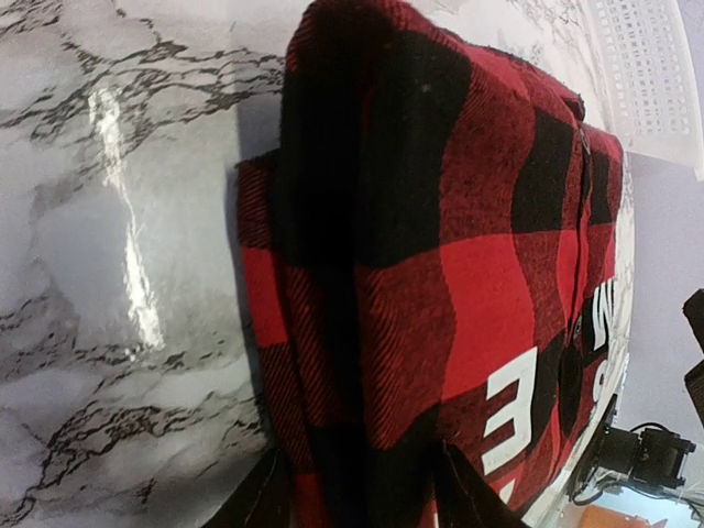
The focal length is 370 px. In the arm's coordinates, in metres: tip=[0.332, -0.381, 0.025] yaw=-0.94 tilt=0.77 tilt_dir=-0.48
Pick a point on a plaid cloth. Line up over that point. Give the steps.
Plaid cloth: at (426, 220)
Spot straight below the gripper: (362, 464)
Gap right in the image ≈ 0.000 m
Gap up in the image ≈ 0.064 m
Image right, in the arm's axes = (cos(yaw), sin(yaw)) = (cos(-0.94), sin(-0.94)) = (0.590, -0.808)
Image up, in the arm's axes = (-sin(yaw), cos(yaw)) = (0.808, 0.590)
Move = gap right × image right + gap up × image up = 0.000 × (0.590, -0.808) + 0.064 × (0.808, 0.590) = (0.052, 0.038) m
New position = tip + move = (0.332, -0.381) + (0.052, 0.038) = (0.384, -0.343) m
Length of the move = √(0.052² + 0.038²) = 0.064 m
Lined up before moving (within 0.02 m)? 0.064 ≥ 0.02, so no
